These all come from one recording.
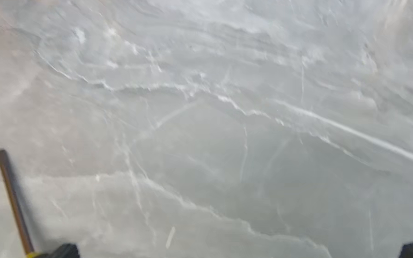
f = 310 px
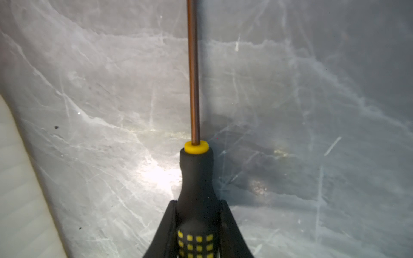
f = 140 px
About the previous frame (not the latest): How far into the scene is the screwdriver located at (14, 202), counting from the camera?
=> 24.2 cm
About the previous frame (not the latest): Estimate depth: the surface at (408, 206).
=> 20.7 cm
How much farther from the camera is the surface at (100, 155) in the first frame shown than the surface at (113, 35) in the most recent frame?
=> 17.2 cm
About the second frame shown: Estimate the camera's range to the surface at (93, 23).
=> 8.6 cm
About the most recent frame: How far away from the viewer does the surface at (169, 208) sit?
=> 8.4 cm
